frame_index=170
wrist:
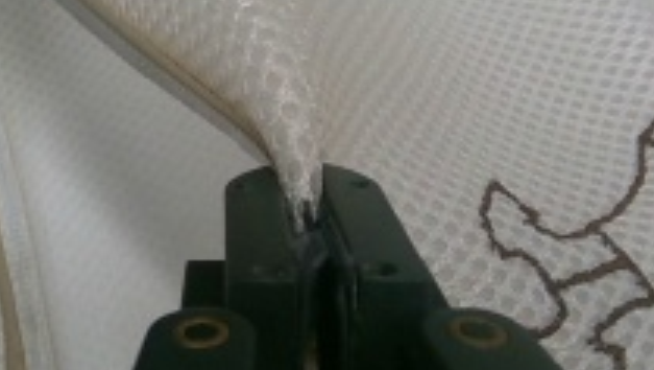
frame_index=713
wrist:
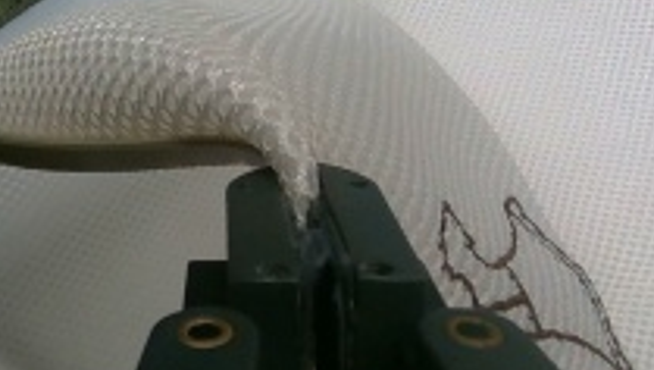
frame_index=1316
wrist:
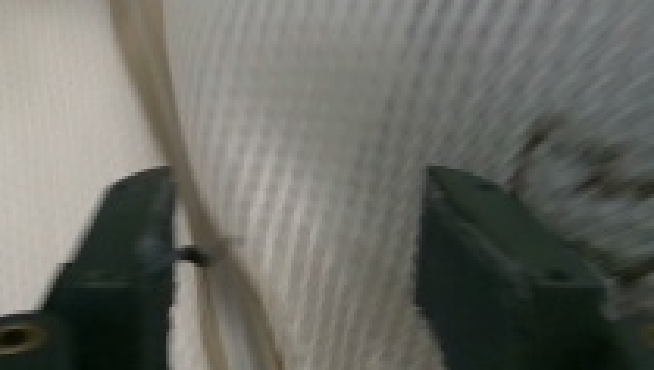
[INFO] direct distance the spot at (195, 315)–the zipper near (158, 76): 2.9 inches.
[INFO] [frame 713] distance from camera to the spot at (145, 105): 5.1 inches.
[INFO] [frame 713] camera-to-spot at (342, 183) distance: 4.4 inches.
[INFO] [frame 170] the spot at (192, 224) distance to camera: 7.0 inches.
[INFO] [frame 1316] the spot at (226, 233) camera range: 6.2 inches.
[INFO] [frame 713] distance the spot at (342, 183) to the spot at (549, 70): 9.1 inches.
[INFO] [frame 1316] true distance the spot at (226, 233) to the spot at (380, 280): 1.5 inches.
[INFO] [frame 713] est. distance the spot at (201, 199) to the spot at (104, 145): 3.9 inches.
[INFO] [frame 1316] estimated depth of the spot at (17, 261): 6.7 inches.
